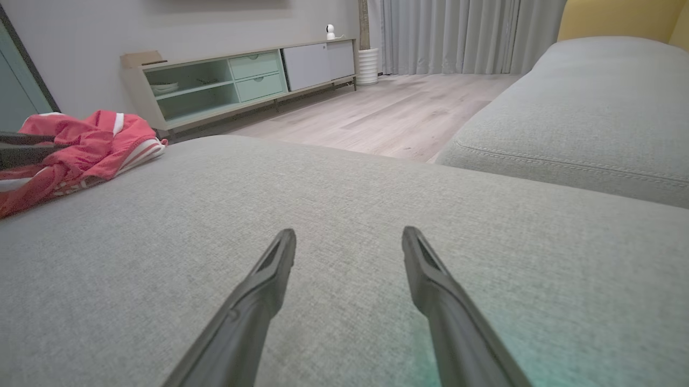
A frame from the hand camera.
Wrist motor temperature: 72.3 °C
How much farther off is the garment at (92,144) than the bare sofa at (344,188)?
About 0.089 m.
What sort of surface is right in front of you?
It is a soft, light grey fabric surface, like the seat of a sofa.
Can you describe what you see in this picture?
My open gripper is over a grey upholstered surface with a crumpled red and white cloth on the left, and behind it are a low cabinet, a wooden floor and pale curtains.
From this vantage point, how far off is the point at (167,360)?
About 0.099 m.
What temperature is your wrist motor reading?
72.3 °C
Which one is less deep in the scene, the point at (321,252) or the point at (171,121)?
The point at (321,252).
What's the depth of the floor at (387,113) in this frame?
About 1.880 m.
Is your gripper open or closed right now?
It's open.
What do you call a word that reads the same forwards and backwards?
A palindrome
